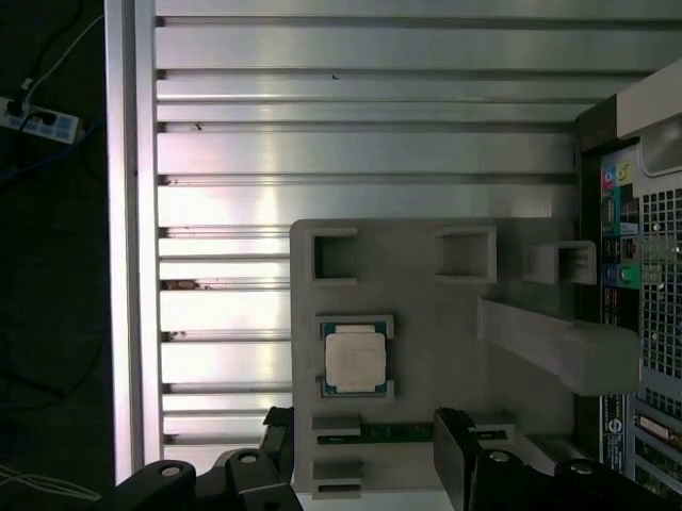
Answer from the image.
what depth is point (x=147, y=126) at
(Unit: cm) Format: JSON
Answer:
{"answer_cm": 31.3}
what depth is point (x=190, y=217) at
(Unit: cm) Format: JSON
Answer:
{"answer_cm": 31.6}
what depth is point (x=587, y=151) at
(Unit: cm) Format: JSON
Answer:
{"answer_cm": 30.0}
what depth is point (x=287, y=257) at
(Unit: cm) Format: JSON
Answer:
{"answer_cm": 32.0}
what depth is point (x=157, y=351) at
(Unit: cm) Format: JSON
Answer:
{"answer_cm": 31.7}
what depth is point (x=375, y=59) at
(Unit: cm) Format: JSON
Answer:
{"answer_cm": 31.7}
